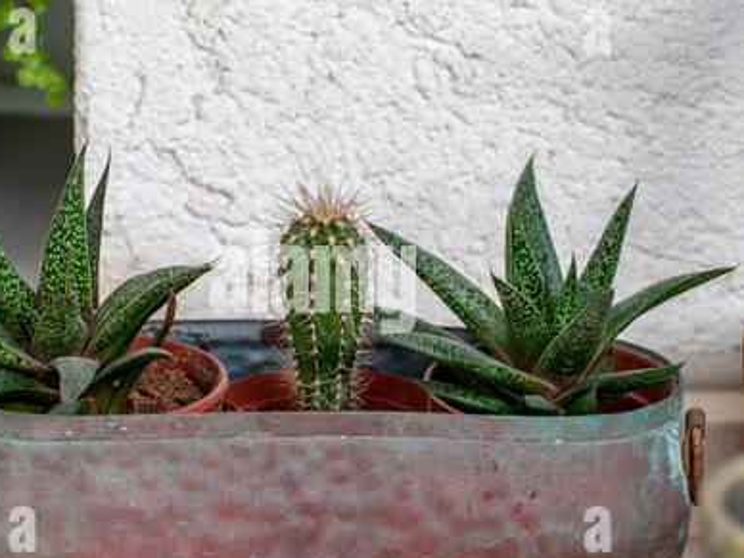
[request] Report the depth value at the terracotta pot at (608, 409). (Unit: cm)
[reply] approx. 74.1 cm
[request] Report the depth value at the planter rim at (321, 424). (Unit: cm)
[reply] approx. 65.5 cm
[request] What is the distance between the camera and the metal handle on planter at (695, 453), in cm?
[reply] approx. 68.9 cm
[request] What depth would a depth sensor at the camera report for the speckled aloe plant at (534, 319), in cm?
[reply] approx. 69.8 cm
[request] How long is the terracotta pot at (608, 409) physically, in cm?
[reply] approx. 12.3 cm
[request] Give me the depth of the pointed succulent leaf at (472, 363). (Unit: cm)
[reply] approx. 67.5 cm
